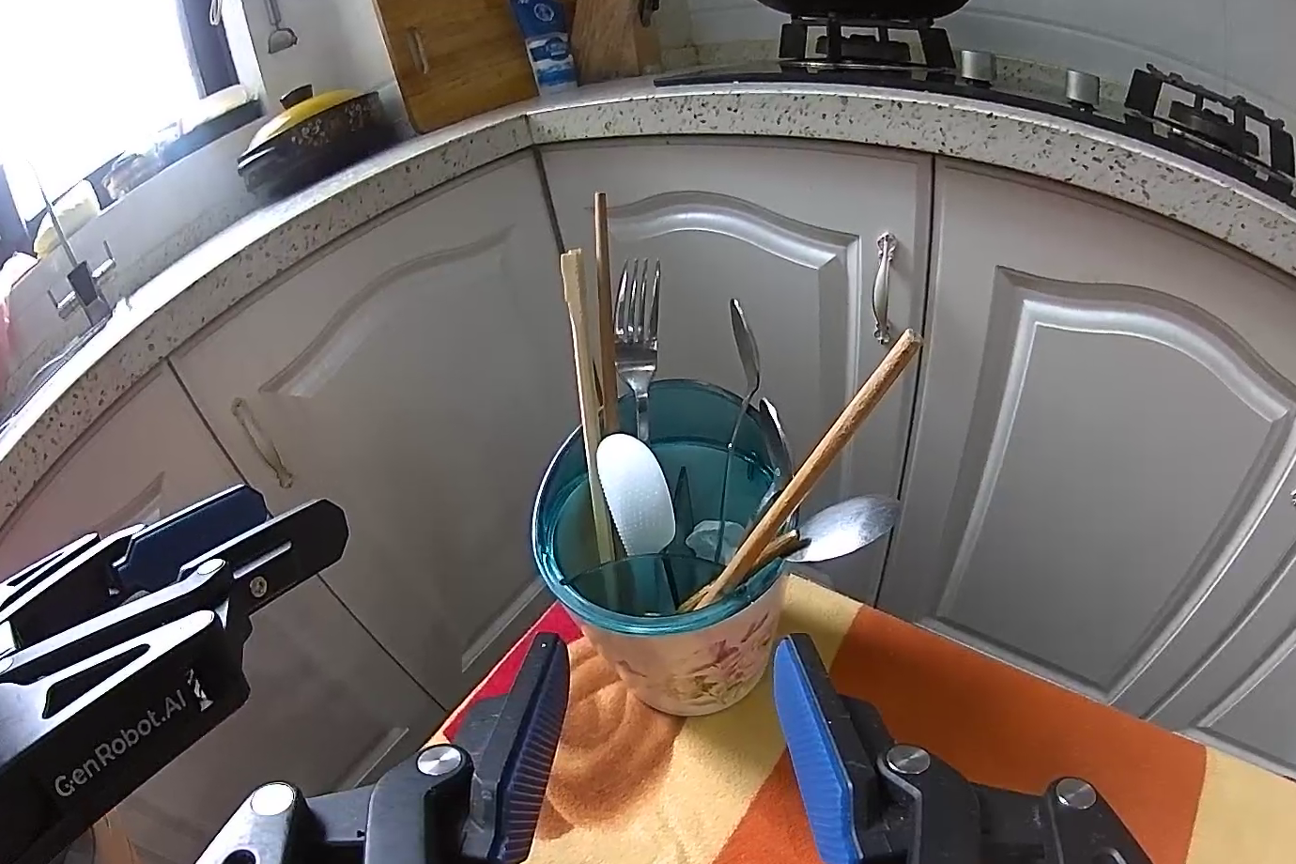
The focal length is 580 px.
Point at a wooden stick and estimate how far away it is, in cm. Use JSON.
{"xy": [571, 262], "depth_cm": 25.3}
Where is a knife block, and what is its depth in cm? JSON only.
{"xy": [612, 46], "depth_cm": 72.9}
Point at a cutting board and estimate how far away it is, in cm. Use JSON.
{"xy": [451, 33], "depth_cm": 62.7}
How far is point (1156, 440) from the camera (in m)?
0.365
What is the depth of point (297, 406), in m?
0.478
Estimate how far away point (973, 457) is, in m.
0.518
